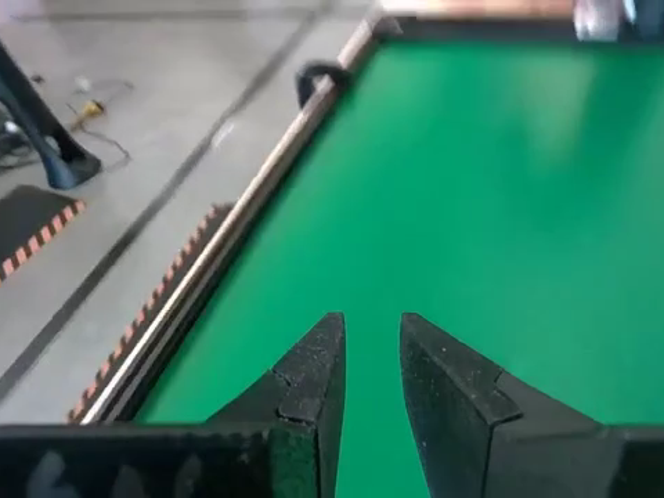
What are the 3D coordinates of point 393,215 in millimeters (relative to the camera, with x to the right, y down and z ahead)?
(61, -34, 446)

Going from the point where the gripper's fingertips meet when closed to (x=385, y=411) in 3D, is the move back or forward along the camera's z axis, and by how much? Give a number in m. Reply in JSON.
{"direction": "forward", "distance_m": 0.210}

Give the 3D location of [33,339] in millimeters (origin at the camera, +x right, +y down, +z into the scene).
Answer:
(-1030, 313, 1530)

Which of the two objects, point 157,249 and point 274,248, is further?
point 157,249

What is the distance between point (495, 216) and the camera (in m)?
0.424

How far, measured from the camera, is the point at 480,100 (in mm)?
552

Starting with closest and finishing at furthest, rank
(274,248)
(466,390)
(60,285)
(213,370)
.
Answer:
(466,390), (213,370), (274,248), (60,285)

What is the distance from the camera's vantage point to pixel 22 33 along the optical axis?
3707 millimetres

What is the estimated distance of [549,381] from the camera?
0.314 metres

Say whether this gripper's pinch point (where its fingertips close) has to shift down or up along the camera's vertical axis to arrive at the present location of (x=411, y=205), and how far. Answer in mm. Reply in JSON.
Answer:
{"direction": "up", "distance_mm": 64}

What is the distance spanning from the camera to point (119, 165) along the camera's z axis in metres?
2.163

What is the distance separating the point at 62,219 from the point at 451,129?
1945 mm

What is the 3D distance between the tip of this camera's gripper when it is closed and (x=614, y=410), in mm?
270

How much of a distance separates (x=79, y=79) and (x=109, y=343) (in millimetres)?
2226

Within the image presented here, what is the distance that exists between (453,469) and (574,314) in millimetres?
322

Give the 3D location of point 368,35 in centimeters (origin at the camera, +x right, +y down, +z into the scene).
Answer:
(5.7, -33.2, 69.7)

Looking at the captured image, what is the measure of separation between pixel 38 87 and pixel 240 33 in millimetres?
1400

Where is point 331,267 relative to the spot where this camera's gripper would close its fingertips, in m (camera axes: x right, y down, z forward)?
(-0.011, -0.003, 0.307)

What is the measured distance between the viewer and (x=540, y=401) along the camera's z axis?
0.064m

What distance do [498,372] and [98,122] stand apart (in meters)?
2.849

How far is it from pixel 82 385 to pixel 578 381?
1.452 meters

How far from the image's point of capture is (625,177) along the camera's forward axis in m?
0.428

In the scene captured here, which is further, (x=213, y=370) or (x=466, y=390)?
(x=213, y=370)

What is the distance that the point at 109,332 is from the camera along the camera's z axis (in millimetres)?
1484

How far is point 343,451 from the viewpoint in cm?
30.6

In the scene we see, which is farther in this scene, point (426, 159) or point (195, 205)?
point (195, 205)

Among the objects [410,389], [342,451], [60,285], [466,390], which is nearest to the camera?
[466,390]
